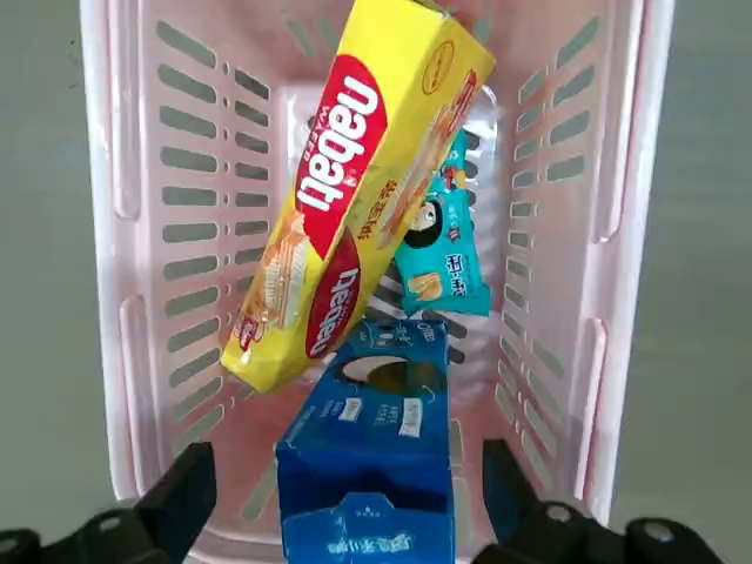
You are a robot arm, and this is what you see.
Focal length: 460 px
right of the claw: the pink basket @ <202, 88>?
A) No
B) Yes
A)

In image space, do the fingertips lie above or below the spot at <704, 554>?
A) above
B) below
A)

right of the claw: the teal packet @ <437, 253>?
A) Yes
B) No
A)

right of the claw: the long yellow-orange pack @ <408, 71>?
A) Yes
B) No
A)

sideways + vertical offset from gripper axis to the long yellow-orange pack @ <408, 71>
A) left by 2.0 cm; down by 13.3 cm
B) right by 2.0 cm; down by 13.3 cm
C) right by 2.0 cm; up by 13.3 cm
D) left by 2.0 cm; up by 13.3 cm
C)

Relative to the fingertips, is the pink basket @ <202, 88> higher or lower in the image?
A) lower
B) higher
B)

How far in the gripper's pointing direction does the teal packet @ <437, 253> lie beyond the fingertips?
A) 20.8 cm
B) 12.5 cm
B)

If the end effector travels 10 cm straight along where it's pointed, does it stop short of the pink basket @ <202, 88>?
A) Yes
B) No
B)

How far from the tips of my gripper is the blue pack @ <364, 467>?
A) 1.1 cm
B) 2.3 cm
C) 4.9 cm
A)

